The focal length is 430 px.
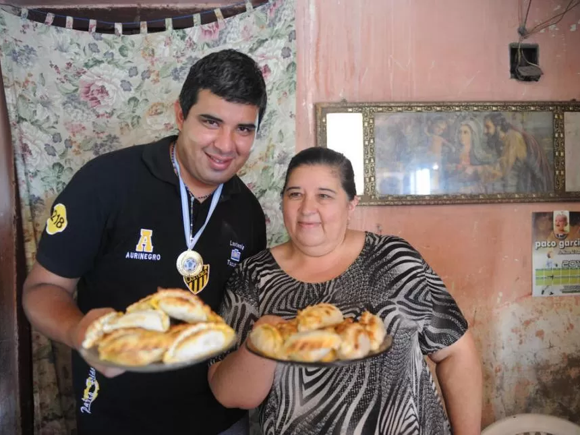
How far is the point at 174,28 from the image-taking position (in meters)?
2.93

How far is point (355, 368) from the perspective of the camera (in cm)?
158

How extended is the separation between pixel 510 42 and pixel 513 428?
2513 millimetres

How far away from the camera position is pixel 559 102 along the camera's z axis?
2982mm

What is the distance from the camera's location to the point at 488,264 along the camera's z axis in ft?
9.84

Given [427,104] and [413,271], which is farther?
[427,104]

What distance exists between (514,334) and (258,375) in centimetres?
225

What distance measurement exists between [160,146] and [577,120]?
2.80 meters

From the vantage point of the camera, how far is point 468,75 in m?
2.96

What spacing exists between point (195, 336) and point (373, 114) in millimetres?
2150

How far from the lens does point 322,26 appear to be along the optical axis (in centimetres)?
288

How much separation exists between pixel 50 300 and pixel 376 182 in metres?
2.04

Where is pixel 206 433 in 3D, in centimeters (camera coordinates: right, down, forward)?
(-35, 92, 184)

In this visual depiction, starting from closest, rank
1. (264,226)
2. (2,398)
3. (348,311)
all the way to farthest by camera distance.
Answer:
1. (348,311)
2. (264,226)
3. (2,398)

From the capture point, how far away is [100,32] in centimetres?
293

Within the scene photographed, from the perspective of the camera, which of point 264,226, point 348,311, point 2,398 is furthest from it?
point 2,398

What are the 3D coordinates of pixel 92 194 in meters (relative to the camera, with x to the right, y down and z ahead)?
(-0.78, -0.09, 1.70)

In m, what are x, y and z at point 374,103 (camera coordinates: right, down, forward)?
(0.55, -0.75, 2.85)

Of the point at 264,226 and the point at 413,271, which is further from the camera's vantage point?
the point at 264,226

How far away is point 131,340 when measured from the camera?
107cm

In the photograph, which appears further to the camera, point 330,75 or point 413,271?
point 330,75

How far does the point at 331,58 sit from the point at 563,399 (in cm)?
284

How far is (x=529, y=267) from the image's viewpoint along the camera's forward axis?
302 cm
